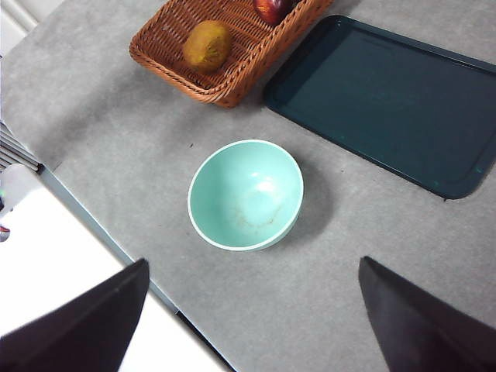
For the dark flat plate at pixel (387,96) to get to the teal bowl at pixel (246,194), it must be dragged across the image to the left.
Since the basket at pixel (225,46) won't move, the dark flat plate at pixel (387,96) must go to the left in the image to meet it.
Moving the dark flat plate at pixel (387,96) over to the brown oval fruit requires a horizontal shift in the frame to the left.
